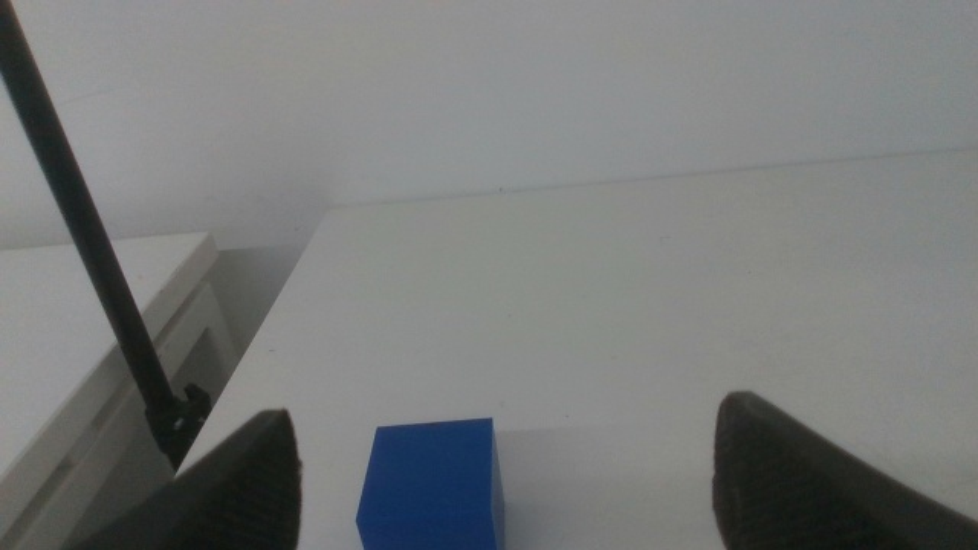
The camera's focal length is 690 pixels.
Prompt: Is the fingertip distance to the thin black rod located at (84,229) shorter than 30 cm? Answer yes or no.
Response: No.

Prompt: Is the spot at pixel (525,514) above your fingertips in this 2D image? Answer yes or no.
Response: No.

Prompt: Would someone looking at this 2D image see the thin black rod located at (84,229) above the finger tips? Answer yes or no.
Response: Yes.

